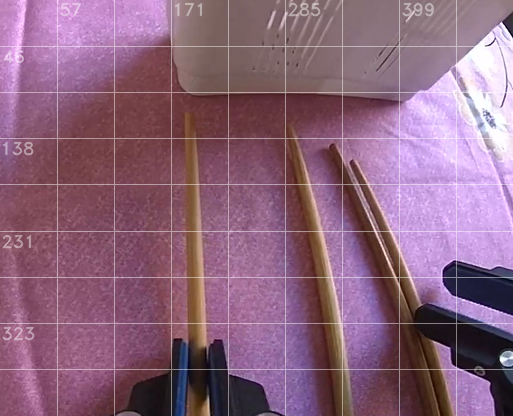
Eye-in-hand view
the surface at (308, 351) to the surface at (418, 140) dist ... 12.9 cm
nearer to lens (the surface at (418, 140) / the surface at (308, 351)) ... The surface at (308, 351)
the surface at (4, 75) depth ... 14.4 cm
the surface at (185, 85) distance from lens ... 15.3 cm
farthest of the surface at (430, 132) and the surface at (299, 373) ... The surface at (430, 132)
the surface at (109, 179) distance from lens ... 14.0 cm
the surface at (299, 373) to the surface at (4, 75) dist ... 19.8 cm
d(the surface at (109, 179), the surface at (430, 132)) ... 17.3 cm
